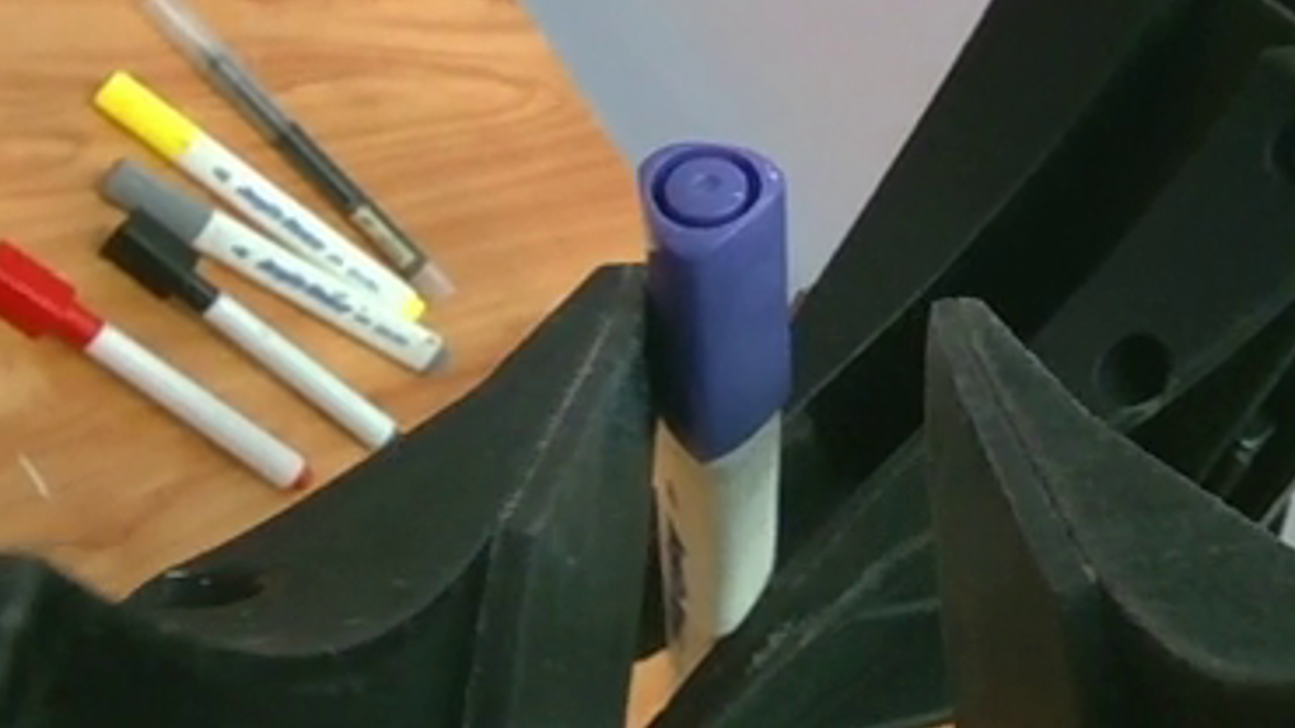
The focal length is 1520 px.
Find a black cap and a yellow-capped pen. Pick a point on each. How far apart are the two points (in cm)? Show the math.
Black cap: at (148, 250), depth: about 42.3 cm
Yellow-capped pen: at (138, 110), depth: about 45.7 cm
Gap in the image plane: about 4.4 cm
Depth gap = 45.7 - 42.3 = 3.4 cm
Total distance = sqrt(gap in the image plane^2 + depth gap^2) = sqrt(4.4^2 + 3.4^2) = 5.6 cm
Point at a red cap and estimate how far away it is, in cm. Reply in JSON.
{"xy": [15, 285], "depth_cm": 38.0}
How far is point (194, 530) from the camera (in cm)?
39.0
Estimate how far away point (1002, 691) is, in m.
0.098
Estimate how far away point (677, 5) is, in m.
0.760
